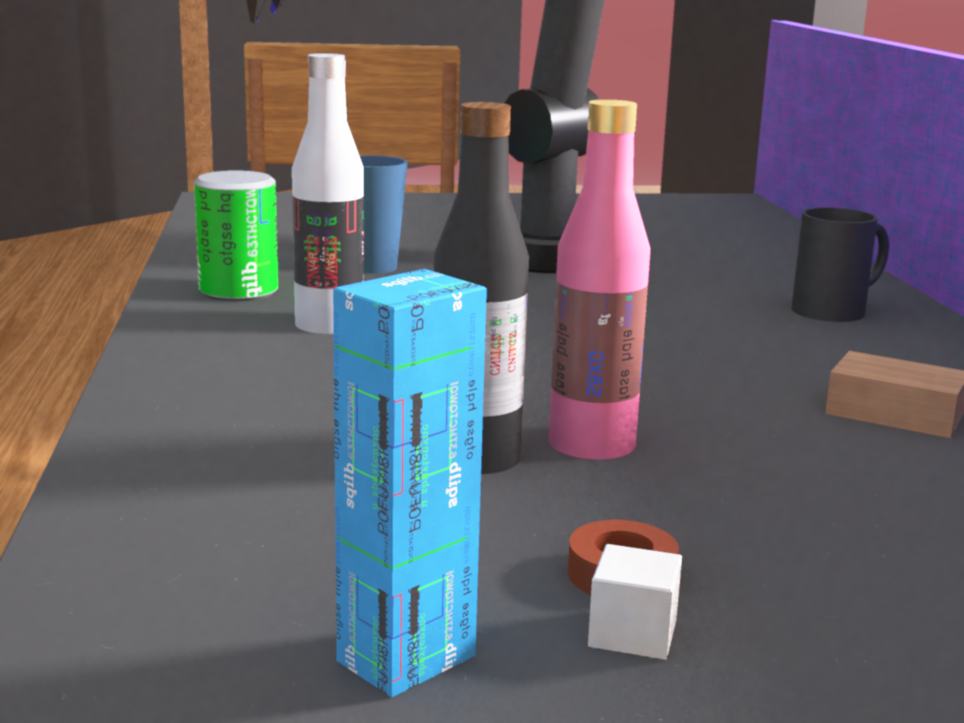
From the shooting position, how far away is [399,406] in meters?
0.527

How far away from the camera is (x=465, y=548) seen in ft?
1.903

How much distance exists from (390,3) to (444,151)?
331.1cm

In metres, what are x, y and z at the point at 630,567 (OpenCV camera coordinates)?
(0.072, 0.101, 0.614)

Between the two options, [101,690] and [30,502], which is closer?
[101,690]

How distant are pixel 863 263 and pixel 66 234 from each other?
3840 mm

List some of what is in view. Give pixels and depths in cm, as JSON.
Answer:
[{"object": "can", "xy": [236, 235], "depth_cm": 114.3}, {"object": "cup", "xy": [382, 211], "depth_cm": 125.2}]

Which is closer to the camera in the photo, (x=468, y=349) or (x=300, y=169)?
(x=468, y=349)

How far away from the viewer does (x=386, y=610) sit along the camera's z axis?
1.833 ft

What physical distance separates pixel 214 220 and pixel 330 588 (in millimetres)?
561

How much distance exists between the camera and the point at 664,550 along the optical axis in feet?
2.214

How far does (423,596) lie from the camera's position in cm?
56.8

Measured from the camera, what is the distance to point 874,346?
42.98 inches

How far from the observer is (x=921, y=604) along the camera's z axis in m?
0.666

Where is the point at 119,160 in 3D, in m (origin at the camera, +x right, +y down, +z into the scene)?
(-1.352, -0.750, 4.687)

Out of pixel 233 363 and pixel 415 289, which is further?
pixel 233 363

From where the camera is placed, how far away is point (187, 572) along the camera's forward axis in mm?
676

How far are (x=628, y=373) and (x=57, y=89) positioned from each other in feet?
13.283
